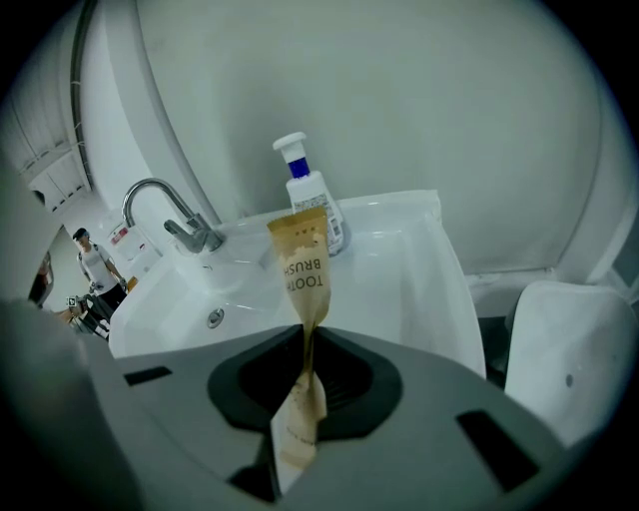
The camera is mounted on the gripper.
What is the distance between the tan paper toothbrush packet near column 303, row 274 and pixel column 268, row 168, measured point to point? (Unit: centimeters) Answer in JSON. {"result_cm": 40.4}
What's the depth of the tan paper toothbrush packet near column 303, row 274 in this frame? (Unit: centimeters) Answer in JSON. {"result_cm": 10.2}
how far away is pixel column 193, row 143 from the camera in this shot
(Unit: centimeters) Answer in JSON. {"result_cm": 37.4}
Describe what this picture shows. A gripper holds a crumpled tan packet over a white sink with a chrome faucet and a white pump bottle, while people are visible in the background on the left.
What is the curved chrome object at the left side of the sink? A faucet
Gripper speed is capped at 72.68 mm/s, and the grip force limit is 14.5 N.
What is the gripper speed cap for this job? 72.68 mm/s
